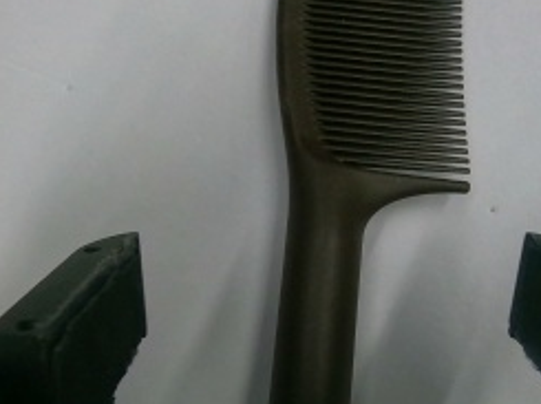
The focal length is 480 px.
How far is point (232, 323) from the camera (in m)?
0.128
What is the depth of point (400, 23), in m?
0.135
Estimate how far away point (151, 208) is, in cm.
13.5
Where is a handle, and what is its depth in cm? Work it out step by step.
Location: (312, 387)
Endpoints: (277, 340), (352, 346)
Size in the image = sqrt((352 - 277)^2 + (346 - 340)^2) = 75 px
True size: about 1.8 cm
Depth = focal length * true size / size in the image = 480 * 1.8 / 75 = 11.5 cm
